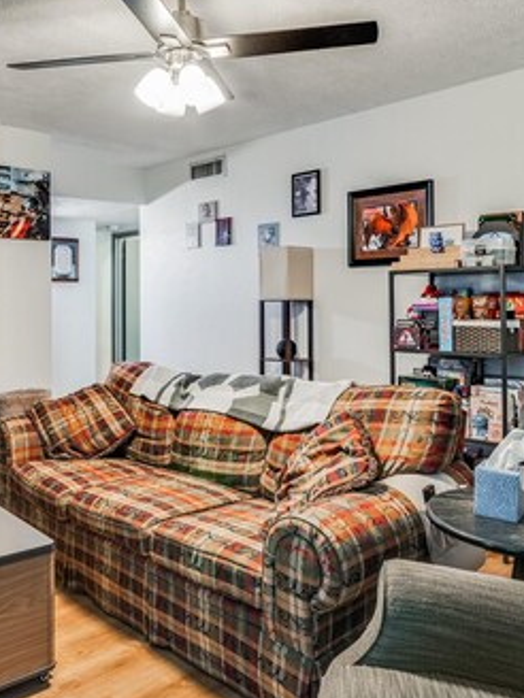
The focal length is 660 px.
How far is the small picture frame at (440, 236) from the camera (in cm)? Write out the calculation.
Edge pixels: (418, 239), (463, 237)
Physical size ≈ 23.9 cm
Apparent size = √((463 − 418)² + (239 − 237)²) = 45 px
Distance from the camera = focal length × physical size ÷ apparent size = 660 × 23.9 ÷ 45 = 350.5 cm
